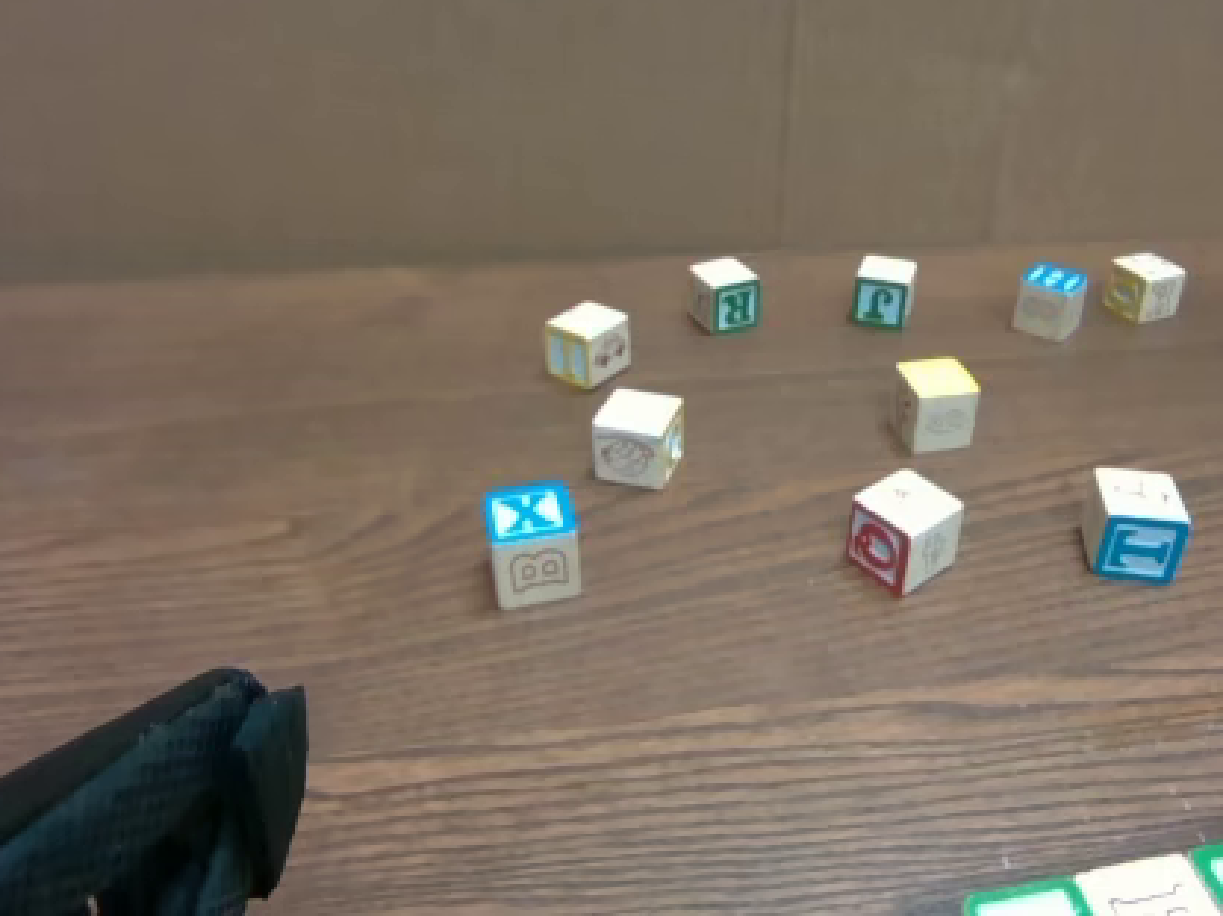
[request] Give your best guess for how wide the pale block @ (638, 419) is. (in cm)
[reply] 3.6 centimeters
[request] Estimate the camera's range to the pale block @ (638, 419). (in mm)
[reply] 394 millimeters
